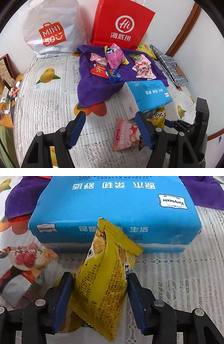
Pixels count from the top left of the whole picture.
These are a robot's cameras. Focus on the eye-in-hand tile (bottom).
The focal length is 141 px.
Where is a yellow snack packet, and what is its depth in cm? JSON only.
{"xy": [104, 286], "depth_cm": 9.2}
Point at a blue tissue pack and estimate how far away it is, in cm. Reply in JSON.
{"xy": [115, 203], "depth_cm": 11.2}
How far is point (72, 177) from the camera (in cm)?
13.9
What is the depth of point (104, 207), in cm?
11.2
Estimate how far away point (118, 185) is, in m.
0.123
